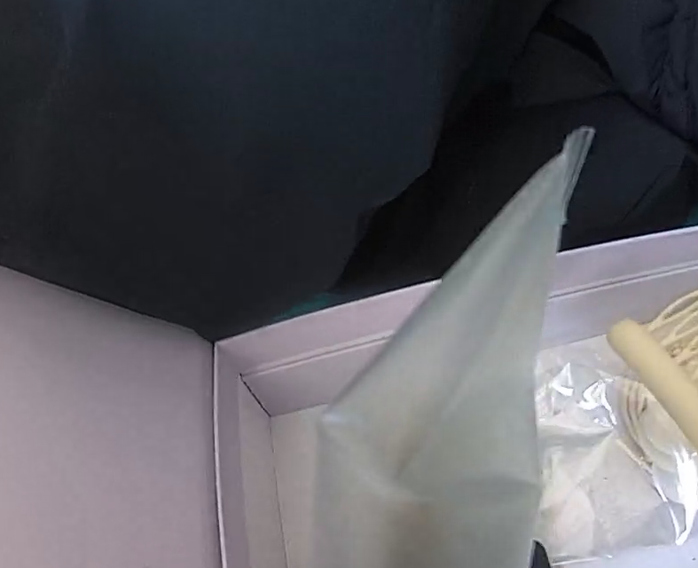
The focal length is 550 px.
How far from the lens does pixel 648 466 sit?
17.3 centimetres

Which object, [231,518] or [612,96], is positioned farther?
[612,96]

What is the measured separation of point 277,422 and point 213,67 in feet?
0.491

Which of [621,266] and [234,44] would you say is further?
[621,266]

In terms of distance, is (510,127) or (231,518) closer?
(231,518)

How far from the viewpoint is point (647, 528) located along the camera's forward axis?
0.533ft

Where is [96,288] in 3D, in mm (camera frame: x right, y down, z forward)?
(-79, 0, 159)

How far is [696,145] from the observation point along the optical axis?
0.623 ft

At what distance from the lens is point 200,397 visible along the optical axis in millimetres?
176

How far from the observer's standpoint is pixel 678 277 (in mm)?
189

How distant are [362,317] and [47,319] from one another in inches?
4.15

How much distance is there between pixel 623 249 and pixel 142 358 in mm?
170

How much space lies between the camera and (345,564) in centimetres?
6.1

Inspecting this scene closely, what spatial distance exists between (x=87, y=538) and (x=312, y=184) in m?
0.111

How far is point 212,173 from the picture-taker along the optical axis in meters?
0.138

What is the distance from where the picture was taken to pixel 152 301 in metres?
0.167

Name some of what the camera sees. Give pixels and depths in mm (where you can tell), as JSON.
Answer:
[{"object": "packets", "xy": [609, 472], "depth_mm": 180}, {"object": "frosted plastic bag", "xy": [443, 445]}]

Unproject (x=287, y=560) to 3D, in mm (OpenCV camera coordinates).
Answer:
(-26, 103, 188)
